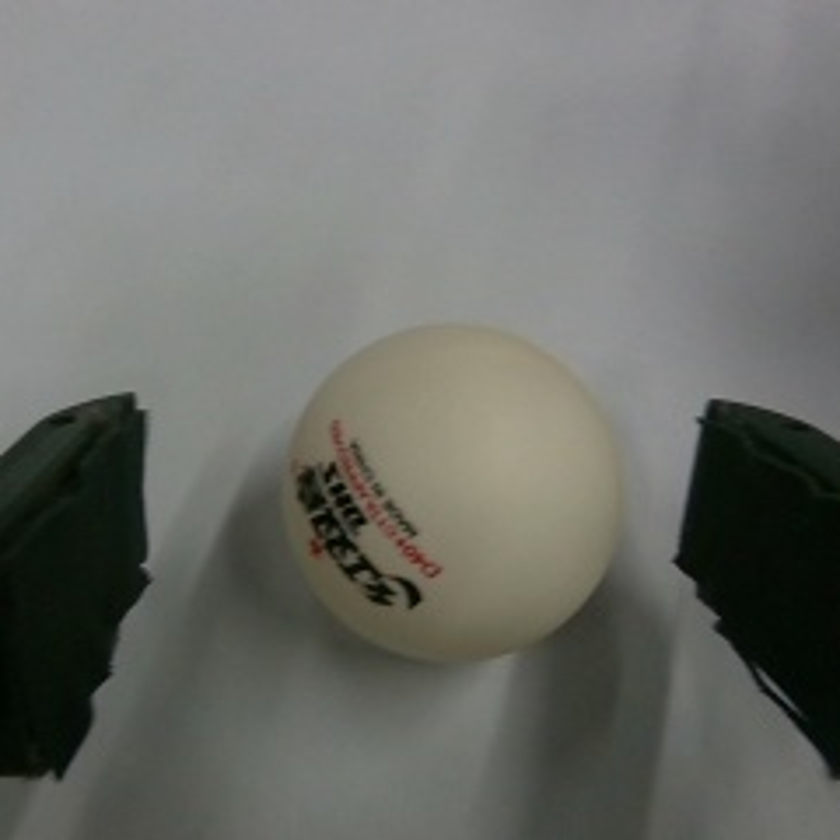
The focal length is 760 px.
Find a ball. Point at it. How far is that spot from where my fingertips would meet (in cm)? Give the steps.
Where the fingertips would meet: pixel (415, 464), depth ≈ 11.2 cm
Ball: pixel (453, 481), depth ≈ 7.2 cm
Ahead = object depth − fingertip depth = 7.2 − 11.2 = -4.0 cm
Right of the fingertips ≈ 0.0 cm
Down from the fingertips ≈ -0.1 cm
Total distance = √(ahead² + right² + down²) = √((-4.0)² + 0.0² + (-0.1)²) = 4.0 cm
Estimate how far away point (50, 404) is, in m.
0.12
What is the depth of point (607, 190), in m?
0.14
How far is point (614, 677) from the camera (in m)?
0.10
